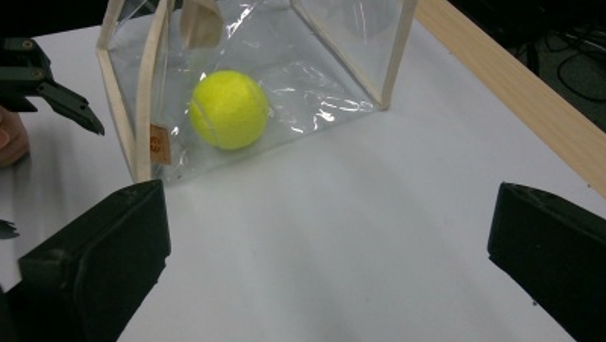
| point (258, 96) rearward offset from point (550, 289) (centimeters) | 19.5 |
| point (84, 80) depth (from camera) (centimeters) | 34.3 |
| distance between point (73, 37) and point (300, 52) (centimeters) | 26.5 |
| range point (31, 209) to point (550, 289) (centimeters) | 33.7 |
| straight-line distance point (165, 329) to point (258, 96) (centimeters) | 18.5 |
